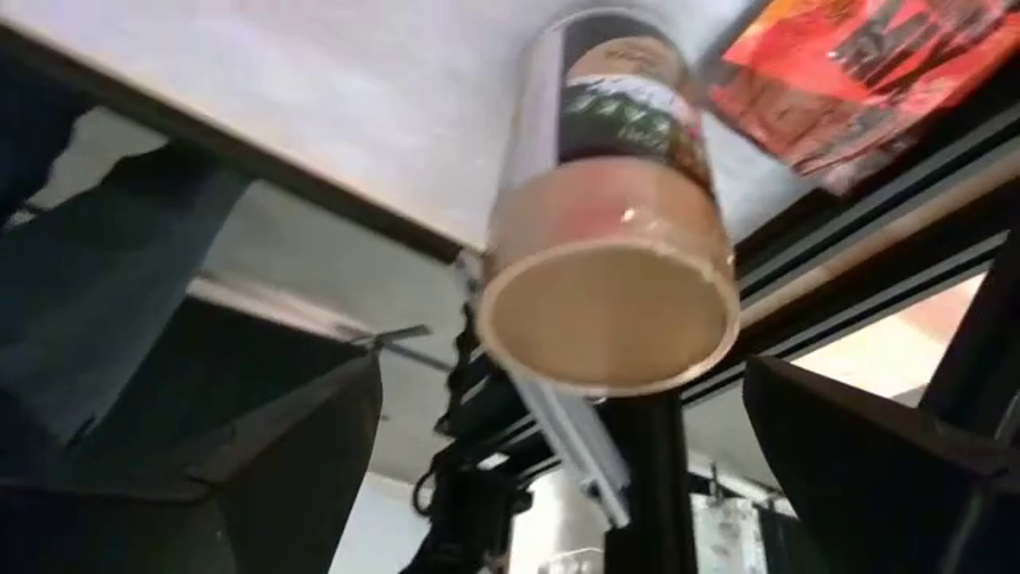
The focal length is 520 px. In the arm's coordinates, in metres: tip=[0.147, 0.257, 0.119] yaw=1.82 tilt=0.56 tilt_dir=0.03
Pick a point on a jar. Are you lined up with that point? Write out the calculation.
Jar: at (612, 216)
Where the gripper would land: (578, 296)
Error right in the image ≈ 0.004 m
Error up in the image ≈ 0.024 m
Image right, in the arm's axes = (cos(yaw), sin(yaw)) = (cos(1.82), sin(1.82)) = (-0.247, 0.969)
Image up, in the arm's axes = (-sin(yaw), cos(yaw)) = (-0.969, -0.247)
Move = error right × image right + error up × image up = 0.004 × (-0.247, 0.969) + 0.024 × (-0.969, -0.247) = (-0.024, -0.002) m
New position = tip + move = (0.147, 0.257) + (-0.024, -0.002) = (0.123, 0.255) m
Distance to move = √((-0.024)² + (-0.002)²) = 0.024 m
Lined up (within 0.02 m)? 0.024 ≥ 0.02, so no
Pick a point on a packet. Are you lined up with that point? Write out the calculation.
Packet: at (853, 67)
Where the gripper would land: (578, 296)
Error right in the image ≈ 0.084 m
Error up in the image ≈ 0.006 m
Image right, in the arm's axes = (cos(yaw), sin(yaw)) = (cos(1.82), sin(1.82)) = (-0.247, 0.969)
Image up, in the arm's axes = (-sin(yaw), cos(yaw)) = (-0.969, -0.247)
Move = error right × image right + error up × image up = 0.084 × (-0.247, 0.969) + 0.006 × (-0.969, -0.247) = (-0.027, 0.080) m
New position = tip + move = (0.147, 0.257) + (-0.027, 0.080) = (0.120, 0.337) m
Distance to move = √((-0.027)² + 0.080²) = 0.084 m
Lined up (within 0.02 m)? 0.084 ≥ 0.02, so no
